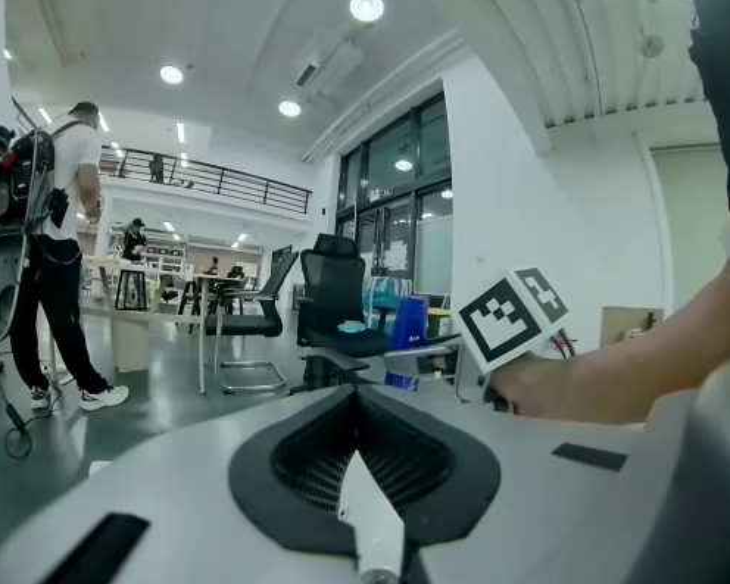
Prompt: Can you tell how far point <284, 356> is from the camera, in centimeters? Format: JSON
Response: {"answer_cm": 205.8}

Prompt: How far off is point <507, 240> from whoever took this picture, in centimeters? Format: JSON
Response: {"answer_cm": 226.9}

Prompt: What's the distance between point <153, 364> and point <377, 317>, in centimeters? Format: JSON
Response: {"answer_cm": 215.2}

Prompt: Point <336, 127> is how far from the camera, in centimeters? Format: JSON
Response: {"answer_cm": 442.9}

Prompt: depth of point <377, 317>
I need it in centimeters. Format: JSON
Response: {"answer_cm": 246.1}

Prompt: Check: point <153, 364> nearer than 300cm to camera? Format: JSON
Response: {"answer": true}

